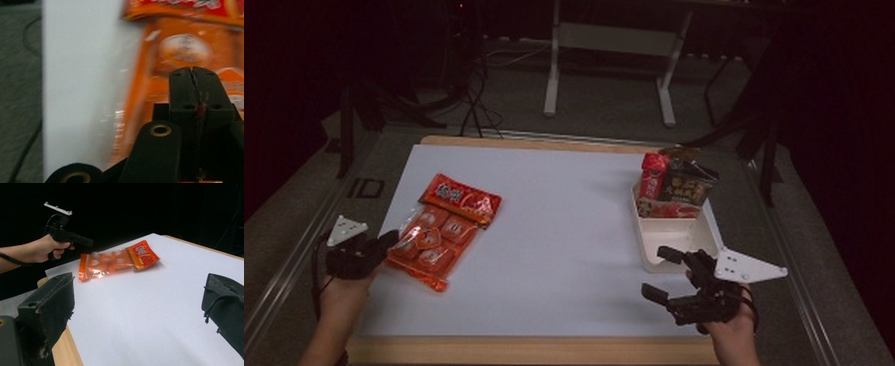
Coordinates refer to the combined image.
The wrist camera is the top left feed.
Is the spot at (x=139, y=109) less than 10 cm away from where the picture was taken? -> No
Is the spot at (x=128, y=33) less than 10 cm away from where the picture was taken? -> No
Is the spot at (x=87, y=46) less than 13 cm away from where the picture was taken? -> No
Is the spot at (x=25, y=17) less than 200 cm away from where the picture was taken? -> Yes
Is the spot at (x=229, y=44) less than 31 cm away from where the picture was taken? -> Yes
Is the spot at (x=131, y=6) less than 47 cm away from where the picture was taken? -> Yes
